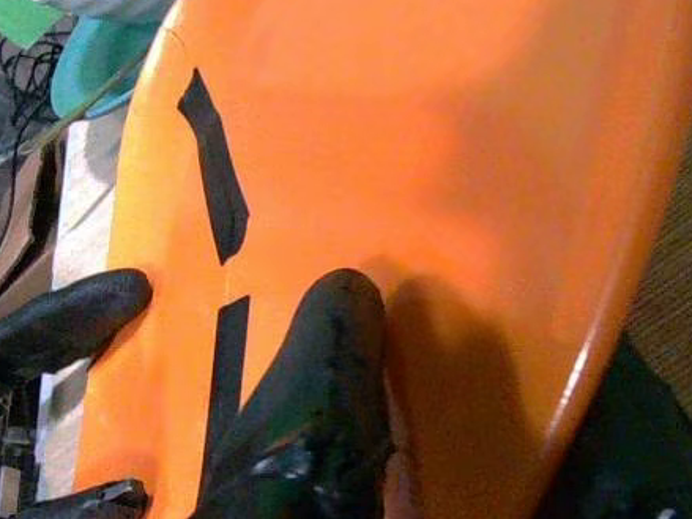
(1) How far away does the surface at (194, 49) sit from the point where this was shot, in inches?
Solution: It's roughly 9.3 in from the lens.
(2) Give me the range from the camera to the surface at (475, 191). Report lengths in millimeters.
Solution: 95 mm or so.
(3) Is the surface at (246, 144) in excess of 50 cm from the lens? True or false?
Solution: False.
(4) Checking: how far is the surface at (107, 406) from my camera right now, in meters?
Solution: 0.219 m, roughly.
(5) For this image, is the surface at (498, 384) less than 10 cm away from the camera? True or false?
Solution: True.
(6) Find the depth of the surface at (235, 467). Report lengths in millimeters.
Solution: I'd say 64 mm.
